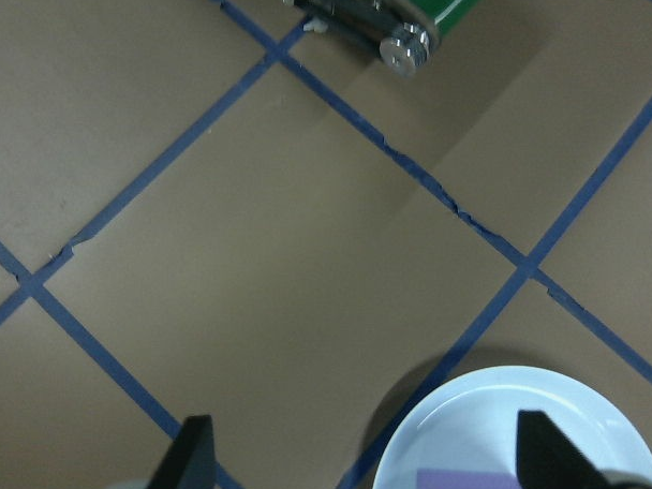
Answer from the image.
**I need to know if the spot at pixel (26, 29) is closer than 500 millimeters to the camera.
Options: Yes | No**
Yes

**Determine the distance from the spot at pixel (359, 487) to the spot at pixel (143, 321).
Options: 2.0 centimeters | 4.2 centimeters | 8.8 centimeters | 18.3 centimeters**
18.3 centimeters

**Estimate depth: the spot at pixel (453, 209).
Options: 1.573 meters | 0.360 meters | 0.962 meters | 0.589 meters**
0.360 meters

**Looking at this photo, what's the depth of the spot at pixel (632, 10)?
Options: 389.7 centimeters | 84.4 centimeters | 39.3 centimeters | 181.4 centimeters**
39.3 centimeters

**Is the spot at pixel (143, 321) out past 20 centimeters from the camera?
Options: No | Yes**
Yes

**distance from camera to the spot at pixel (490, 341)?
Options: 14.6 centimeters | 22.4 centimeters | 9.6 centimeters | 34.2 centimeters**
34.2 centimeters

